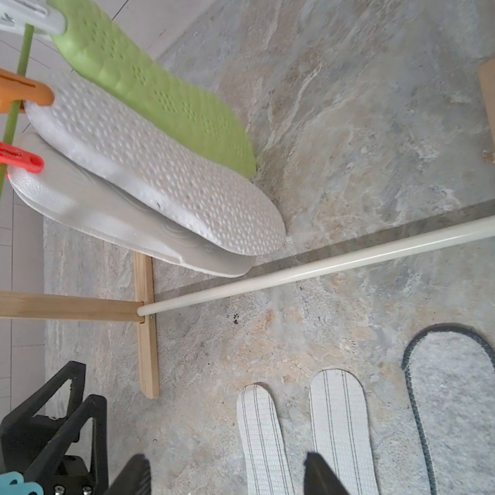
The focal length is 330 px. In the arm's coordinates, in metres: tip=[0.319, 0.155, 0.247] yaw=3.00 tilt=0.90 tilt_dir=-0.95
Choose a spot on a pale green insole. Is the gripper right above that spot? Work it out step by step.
Pale green insole: at (191, 115)
Spot straight below the gripper: (414, 377)
Error right in the picture: about -0.135 m
Error up in the picture: about 0.209 m
Picture right, in the arm's axes = (cos(yaw), sin(yaw)) = (cos(3.00), sin(3.00)) = (-0.990, 0.141)
Picture up, in the arm's axes = (-sin(yaw), cos(yaw)) = (-0.141, -0.990)
Move = error right * picture right + error up * picture up = -0.135 * (-0.990, 0.141) + 0.209 * (-0.141, -0.990) = (0.104, -0.226) m
Goal = tip + move = (0.319, 0.155) + (0.104, -0.226) = (0.423, -0.071) m
Length of the move = sqrt(0.104^2 + (-0.226)^2) = 0.249 m
Lined up (within 0.02 m)? 0.249 >= 0.02, so no
